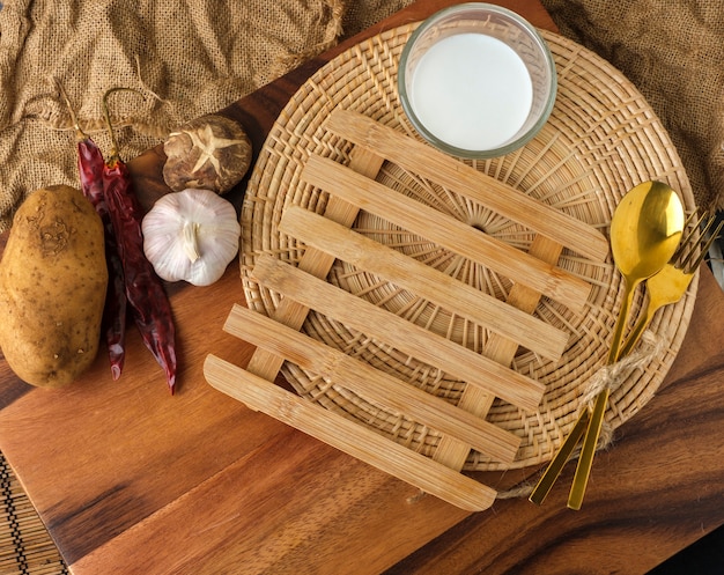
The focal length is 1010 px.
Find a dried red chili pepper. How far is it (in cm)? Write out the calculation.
Location: (137, 262)
Endpoints: (104, 95), (171, 391)
Apparent size = sqrt((171 - 104)^2 + (391 - 95)^2) = 303 px
Physical size: about 18.8 cm
Depth = focal length * physical size / apparent size = 1010 * 18.8 / 303 = 62.7 cm
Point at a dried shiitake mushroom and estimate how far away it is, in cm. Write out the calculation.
Location: (207, 154)
Endpoints: (163, 169), (250, 140)
Apparent size = sqrt((250 - 163)^2 + (169 - 140)^2) = 92 px
Physical size: about 5.6 cm
Depth = focal length * physical size / apparent size = 1010 * 5.6 / 92 = 61.5 cm
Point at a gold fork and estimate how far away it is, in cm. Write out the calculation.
Location: (658, 297)
Endpoints: (538, 503), (711, 216)
Apparent size = sqrt((711 - 538)^2 + (503 - 216)^2) = 335 px
Physical size: about 20.1 cm
Depth = focal length * physical size / apparent size = 1010 * 20.1 / 335 = 60.6 cm
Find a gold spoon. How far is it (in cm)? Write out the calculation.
Location: (636, 263)
Endpoints: (569, 506), (659, 182)
Apparent size = sqrt((659 - 569)^2 + (506 - 182)^2) = 336 px
Physical size: about 20.0 cm
Depth = focal length * physical size / apparent size = 1010 * 20.0 / 336 = 60.1 cm
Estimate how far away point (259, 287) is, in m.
0.613
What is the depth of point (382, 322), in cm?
60.4
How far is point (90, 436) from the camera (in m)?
0.618
